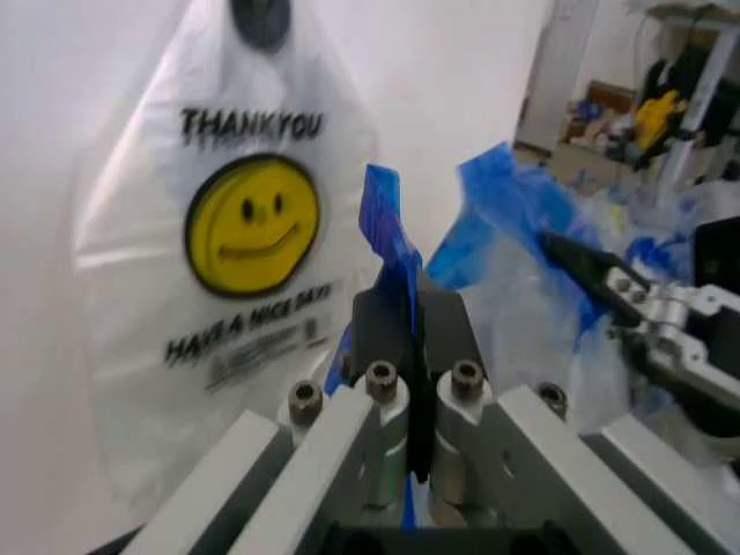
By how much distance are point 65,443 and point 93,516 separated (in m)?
0.098

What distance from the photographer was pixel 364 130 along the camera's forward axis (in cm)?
46.5

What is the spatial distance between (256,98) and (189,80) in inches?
2.37

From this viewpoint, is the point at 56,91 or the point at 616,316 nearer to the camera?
the point at 616,316

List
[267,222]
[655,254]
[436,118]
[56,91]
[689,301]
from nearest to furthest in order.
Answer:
1. [689,301]
2. [56,91]
3. [267,222]
4. [436,118]
5. [655,254]

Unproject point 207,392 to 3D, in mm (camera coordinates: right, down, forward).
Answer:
(-173, 89, 398)

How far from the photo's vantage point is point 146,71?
0.316m

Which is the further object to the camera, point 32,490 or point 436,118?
point 436,118

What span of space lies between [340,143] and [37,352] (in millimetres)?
344

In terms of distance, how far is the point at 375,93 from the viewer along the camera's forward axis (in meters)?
0.478

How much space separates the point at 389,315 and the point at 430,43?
1.559 feet

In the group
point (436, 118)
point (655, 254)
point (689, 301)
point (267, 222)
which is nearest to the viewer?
point (689, 301)

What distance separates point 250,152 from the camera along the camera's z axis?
0.360 metres

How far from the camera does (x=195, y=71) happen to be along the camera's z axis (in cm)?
32.0

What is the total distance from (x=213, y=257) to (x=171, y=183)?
0.063 meters

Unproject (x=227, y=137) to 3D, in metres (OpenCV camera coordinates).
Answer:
(-0.131, -0.099, 0.342)

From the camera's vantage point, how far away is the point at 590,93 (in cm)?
389.2

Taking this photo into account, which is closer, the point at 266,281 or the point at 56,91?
the point at 56,91

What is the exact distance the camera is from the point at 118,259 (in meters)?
0.317

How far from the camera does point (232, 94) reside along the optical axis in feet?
1.116

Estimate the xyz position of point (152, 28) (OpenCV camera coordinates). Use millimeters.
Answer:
(-188, -164, 319)

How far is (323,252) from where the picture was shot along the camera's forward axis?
47.1 centimetres

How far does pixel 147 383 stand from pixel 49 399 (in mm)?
120
